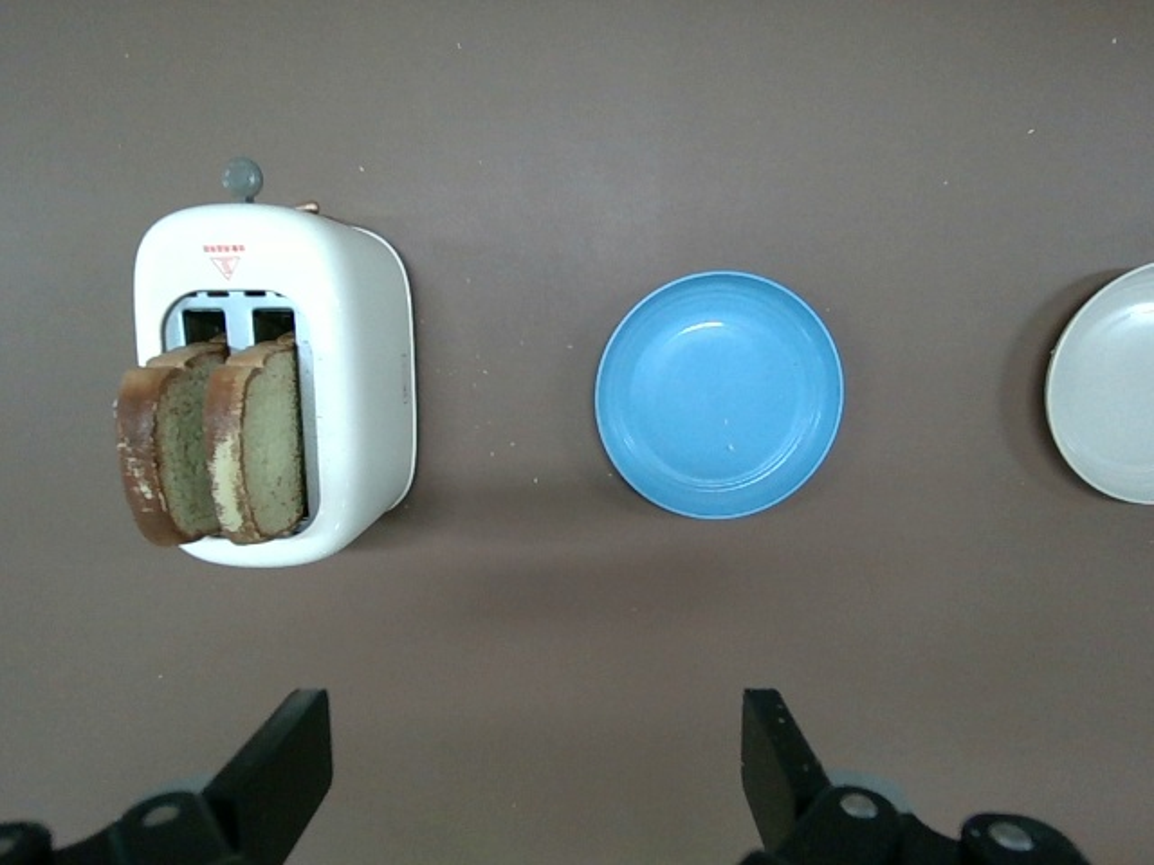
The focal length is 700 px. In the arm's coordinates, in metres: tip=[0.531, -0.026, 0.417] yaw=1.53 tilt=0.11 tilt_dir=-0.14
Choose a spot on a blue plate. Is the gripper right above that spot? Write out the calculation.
Blue plate: pixel (718, 377)
Where the gripper would land: (575, 416)
Error right in the picture ~ 0.118 m
Error up in the picture ~ 0.031 m
Picture right, in the arm's axes = (cos(yaw), sin(yaw)) = (cos(1.53), sin(1.53)) = (0.041, 0.999)
Picture up, in the arm's axes = (-sin(yaw), cos(yaw)) = (-0.999, 0.041)
Move = error right * picture right + error up * picture up = 0.118 * (0.041, 0.999) + 0.031 * (-0.999, 0.041) = (-0.026, 0.119) m
Target = tip + move = (0.531, -0.026) + (-0.026, 0.119) = (0.505, 0.093) m
Length of the move = sqrt((-0.026)**2 + 0.119**2) = 0.122 m
Lined up (within 0.02 m)? 0.122 >= 0.02, so no
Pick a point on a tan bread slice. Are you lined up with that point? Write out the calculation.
Tan bread slice: pixel (163, 451)
Where the gripper would land: (575, 416)
Error right in the picture ~ -0.209 m
Error up in the picture ~ 0.022 m (as if seen from straight overhead; perspective puts the point's pixel below the landing spot)
Picture right, in the arm's axes = (cos(yaw), sin(yaw)) = (cos(1.53), sin(1.53)) = (0.041, 0.999)
Picture up, in the arm's axes = (-sin(yaw), cos(yaw)) = (-0.999, 0.041)
Move = error right * picture right + error up * picture up = -0.209 * (0.041, 0.999) + 0.022 * (-0.999, 0.041) = (-0.031, -0.208) m
Target = tip + move = (0.531, -0.026) + (-0.031, -0.208) = (0.500, -0.234) m
Length of the move = sqrt((-0.031)**2 + (-0.208)**2) = 0.210 m
Lined up (within 0.02 m)? 0.210 >= 0.02, so no
